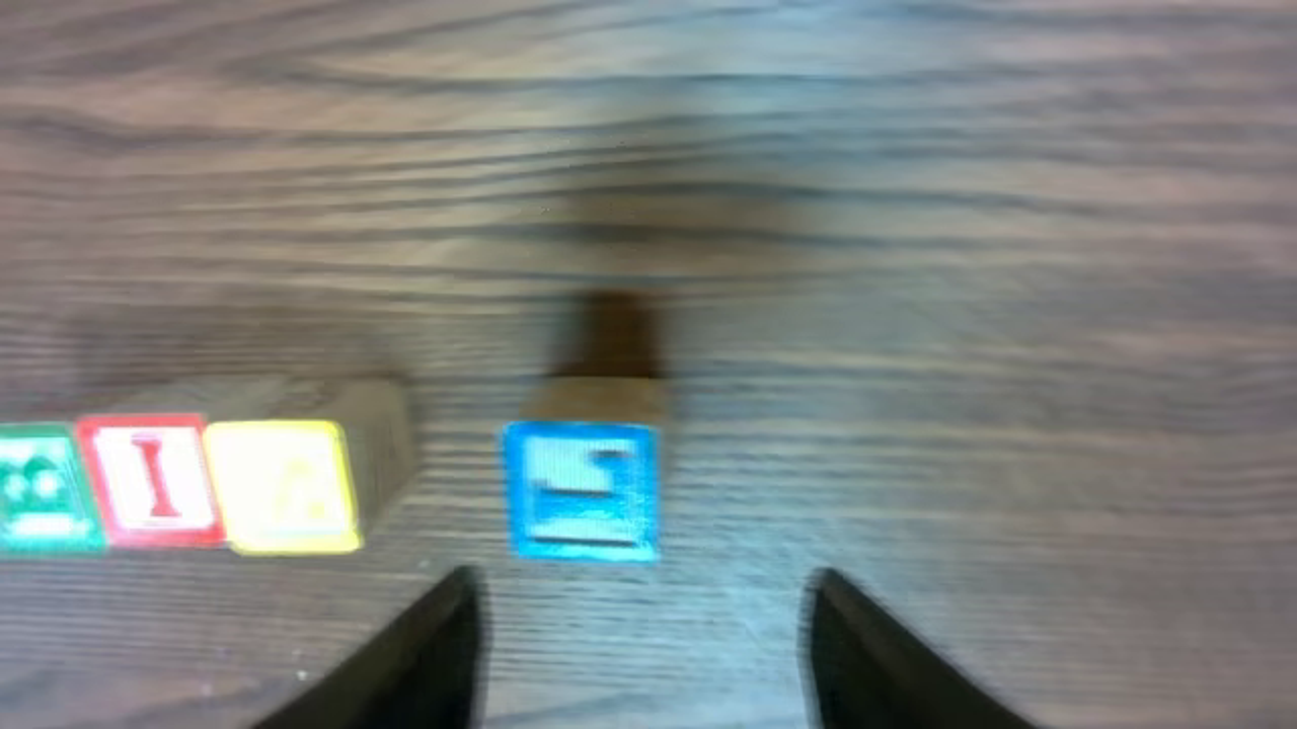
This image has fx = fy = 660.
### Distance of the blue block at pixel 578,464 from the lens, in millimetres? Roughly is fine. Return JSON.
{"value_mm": 127}

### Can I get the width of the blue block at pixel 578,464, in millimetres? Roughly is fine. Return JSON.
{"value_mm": 30}

